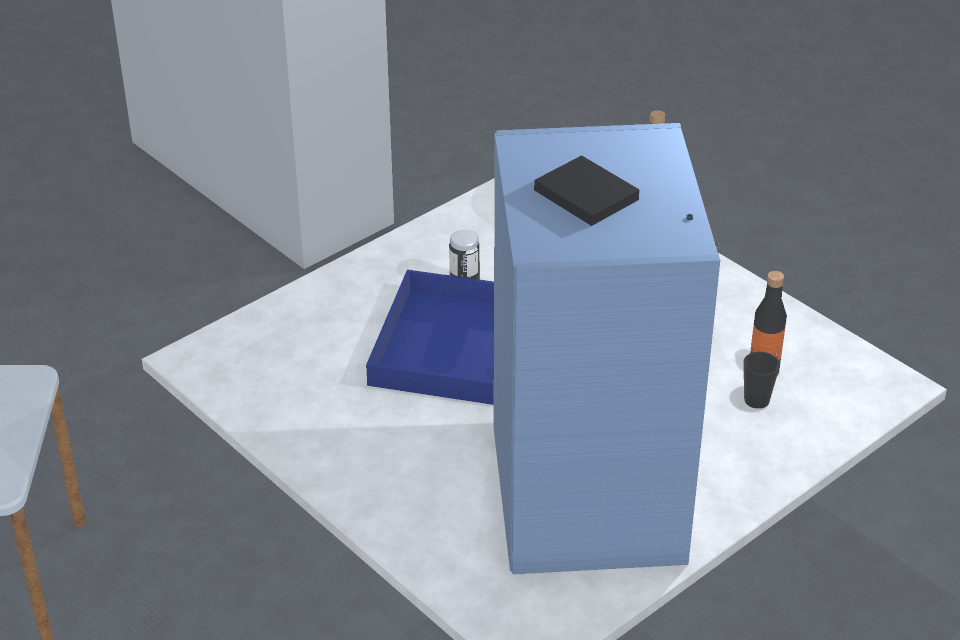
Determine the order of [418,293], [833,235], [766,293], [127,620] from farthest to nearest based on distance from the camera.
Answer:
1. [833,235]
2. [127,620]
3. [418,293]
4. [766,293]

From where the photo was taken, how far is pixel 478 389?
3.34 meters

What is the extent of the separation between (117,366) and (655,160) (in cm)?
212.0

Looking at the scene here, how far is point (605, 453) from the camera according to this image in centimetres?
285.1

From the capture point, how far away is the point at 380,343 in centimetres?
342.5

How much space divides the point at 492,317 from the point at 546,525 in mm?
705

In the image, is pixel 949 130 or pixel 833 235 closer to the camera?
pixel 833 235

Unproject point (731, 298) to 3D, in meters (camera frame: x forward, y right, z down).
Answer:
(3.604, 0.514, -0.044)

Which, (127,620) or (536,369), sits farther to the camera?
(127,620)

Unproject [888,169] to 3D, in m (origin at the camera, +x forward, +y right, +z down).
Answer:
(5.213, 1.208, -0.445)

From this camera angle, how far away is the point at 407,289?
11.786 ft

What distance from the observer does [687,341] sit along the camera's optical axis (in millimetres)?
2714

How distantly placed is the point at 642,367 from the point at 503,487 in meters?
0.46

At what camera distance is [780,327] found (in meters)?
3.33

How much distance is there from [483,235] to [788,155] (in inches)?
70.13

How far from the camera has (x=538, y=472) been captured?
112.88 inches

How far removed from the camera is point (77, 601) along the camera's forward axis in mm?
3903
